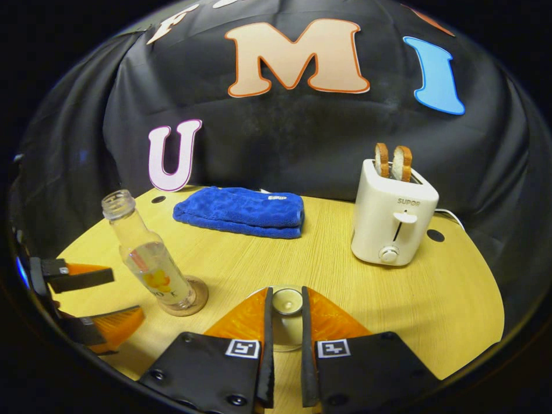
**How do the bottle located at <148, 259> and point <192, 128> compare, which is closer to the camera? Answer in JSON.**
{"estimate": "bottle located at <148, 259>"}

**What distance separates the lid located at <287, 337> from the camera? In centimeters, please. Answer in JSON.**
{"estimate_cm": 10.0}

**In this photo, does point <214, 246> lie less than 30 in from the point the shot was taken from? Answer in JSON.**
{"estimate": true}

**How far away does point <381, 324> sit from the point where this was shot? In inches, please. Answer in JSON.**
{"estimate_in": 7.2}

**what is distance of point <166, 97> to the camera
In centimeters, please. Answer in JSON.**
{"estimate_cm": 47.8}

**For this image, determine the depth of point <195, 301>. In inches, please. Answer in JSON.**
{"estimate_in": 9.3}

